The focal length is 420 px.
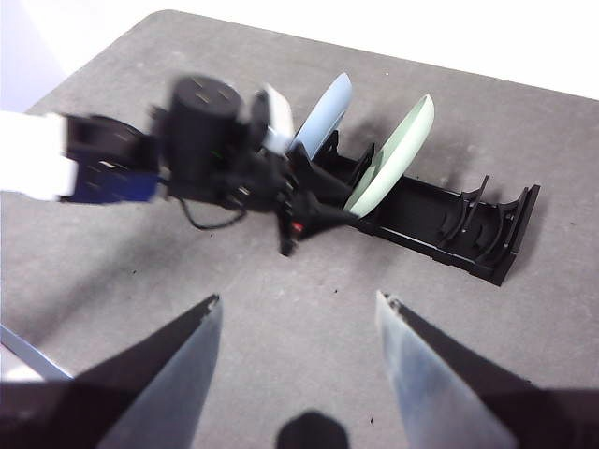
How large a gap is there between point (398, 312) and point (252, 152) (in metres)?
0.319

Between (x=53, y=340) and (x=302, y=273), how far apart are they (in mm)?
347

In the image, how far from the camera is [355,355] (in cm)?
52.3

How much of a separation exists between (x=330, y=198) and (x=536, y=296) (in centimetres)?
29.8

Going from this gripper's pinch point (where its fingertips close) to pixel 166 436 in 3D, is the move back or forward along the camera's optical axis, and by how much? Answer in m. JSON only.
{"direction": "back", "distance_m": 0.034}

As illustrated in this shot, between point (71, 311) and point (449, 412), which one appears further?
point (71, 311)

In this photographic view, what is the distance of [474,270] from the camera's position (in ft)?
1.849

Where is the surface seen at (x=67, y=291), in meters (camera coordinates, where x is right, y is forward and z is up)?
(-0.346, 0.614, -0.099)

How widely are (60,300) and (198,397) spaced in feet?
1.962

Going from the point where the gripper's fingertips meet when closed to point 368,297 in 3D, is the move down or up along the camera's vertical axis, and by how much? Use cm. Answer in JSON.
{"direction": "down", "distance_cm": 7.1}

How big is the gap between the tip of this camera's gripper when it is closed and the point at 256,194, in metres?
0.312

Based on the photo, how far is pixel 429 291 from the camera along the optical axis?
56.3cm

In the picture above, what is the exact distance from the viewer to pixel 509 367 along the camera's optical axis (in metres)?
0.498

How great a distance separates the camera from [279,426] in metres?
0.484

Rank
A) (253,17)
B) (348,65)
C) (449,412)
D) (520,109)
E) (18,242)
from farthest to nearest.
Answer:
(253,17), (348,65), (520,109), (18,242), (449,412)

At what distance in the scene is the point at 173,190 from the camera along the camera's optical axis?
428mm

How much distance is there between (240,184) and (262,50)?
1.973 ft

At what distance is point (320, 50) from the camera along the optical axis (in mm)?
896

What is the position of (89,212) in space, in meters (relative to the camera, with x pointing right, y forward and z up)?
(-0.358, 0.697, 0.017)

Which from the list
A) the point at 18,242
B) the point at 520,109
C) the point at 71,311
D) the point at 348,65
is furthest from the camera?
the point at 348,65

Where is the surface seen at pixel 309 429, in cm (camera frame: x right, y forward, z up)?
(0.2, 43.9, -21.4)

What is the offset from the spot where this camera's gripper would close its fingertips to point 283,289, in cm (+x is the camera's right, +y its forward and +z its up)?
(-3.4, 46.1, -6.3)

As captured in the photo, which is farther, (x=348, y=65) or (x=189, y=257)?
(x=348, y=65)

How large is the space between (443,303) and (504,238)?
0.122 meters

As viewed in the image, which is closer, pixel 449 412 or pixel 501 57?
pixel 449 412

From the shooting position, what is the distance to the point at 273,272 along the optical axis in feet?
1.975

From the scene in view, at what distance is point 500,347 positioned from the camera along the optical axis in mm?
512
